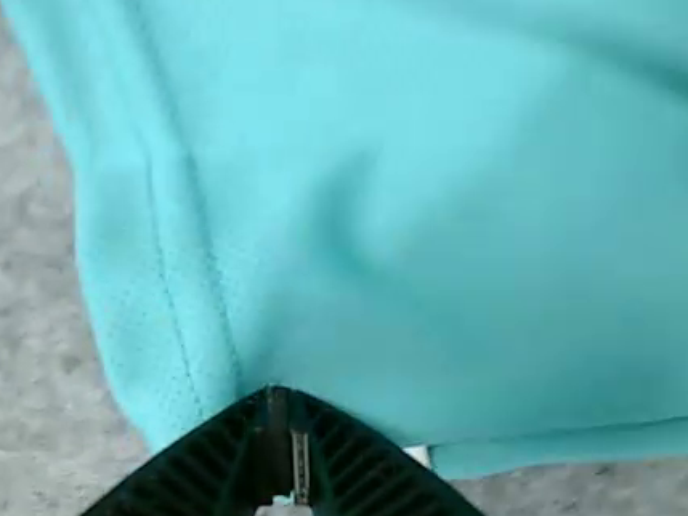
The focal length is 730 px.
> Measure the teal shirt at x=464, y=156 to the spot at x=231, y=167, straight line.
A. 133 mm
B. 73 mm
C. 244 mm
D. 40 mm
D. 40 mm
> So how far away from us is the teal shirt at x=464, y=156 in this picture?
A. 547 mm
B. 261 mm
C. 125 mm
C. 125 mm
> I need to know if the spot at x=541, y=443 is closer than 330 mm to the camera.
A. Yes
B. No
A. Yes
> Need depth of the spot at x=231, y=167 from the camera.
A. 66 mm
B. 127 mm
C. 34 mm
B. 127 mm
> Is the spot at x=302, y=191 less than 90 mm away from where the picture was taken?
A. Yes
B. No
B. No
> is the camera less than 200 mm away from the spot at x=664, y=29
A. No
B. Yes
B. Yes
> What's the distance from my viewpoint to the spot at x=438, y=393?
A. 81 mm
B. 218 mm
C. 133 mm
D. 356 mm
C. 133 mm
> Tell me the distance from the viewpoint to the spot at x=231, y=290.
A. 128 mm
B. 69 mm
A. 128 mm
